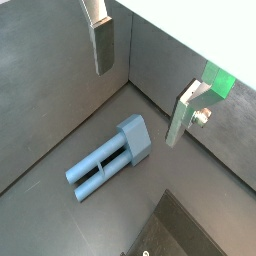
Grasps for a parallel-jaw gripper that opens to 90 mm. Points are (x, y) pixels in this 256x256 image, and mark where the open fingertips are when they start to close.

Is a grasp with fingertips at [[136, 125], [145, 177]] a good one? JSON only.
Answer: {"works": false, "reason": "finger_hits_object"}

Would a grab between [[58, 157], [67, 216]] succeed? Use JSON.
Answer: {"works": false, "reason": "slips"}

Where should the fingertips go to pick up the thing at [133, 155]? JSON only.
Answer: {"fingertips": [[106, 134], [121, 170]]}

